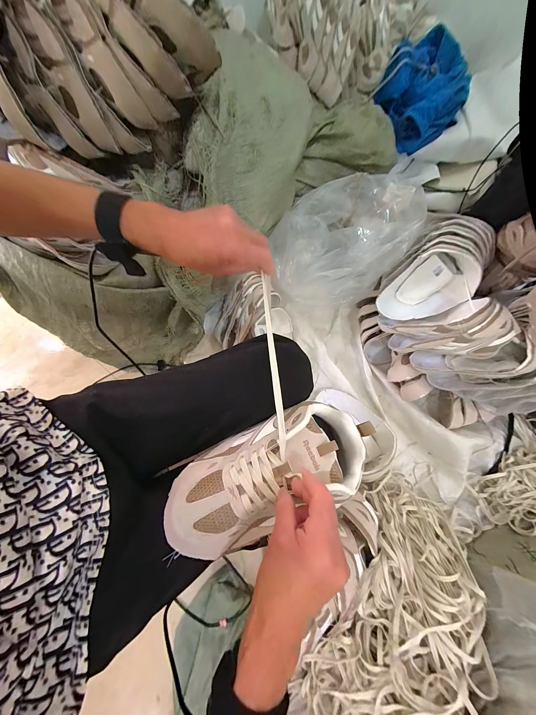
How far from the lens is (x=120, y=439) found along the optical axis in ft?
1.00

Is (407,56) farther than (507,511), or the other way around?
(407,56)

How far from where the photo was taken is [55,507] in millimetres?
245

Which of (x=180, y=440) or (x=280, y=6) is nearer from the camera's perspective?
(x=180, y=440)

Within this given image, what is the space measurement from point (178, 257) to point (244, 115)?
0.40 metres

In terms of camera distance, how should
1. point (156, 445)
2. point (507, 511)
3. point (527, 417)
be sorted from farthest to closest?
point (527, 417)
point (507, 511)
point (156, 445)

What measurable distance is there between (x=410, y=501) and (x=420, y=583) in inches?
6.06

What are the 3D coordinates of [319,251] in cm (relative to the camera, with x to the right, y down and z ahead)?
(14.4, -29.8, 68.3)

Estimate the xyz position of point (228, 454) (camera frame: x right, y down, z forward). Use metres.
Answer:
(-0.049, 0.120, 0.299)

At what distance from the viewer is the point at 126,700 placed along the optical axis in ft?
1.70

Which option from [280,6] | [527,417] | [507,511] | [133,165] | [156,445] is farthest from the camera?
[280,6]

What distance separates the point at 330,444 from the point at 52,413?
0.34 meters

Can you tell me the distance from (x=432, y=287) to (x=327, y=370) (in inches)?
13.54

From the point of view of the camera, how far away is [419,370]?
57.8cm

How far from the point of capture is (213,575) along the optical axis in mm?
562

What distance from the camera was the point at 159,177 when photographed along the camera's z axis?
0.43 meters

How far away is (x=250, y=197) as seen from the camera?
51.6cm

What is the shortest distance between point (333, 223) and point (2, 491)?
2.914 feet

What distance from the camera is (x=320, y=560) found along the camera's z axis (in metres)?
0.18

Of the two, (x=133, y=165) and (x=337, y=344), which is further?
(x=337, y=344)

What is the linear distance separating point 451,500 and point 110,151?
99.0 cm

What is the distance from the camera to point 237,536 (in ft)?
0.89

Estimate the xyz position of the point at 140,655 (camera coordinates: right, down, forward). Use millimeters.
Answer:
(-288, 672, 547)
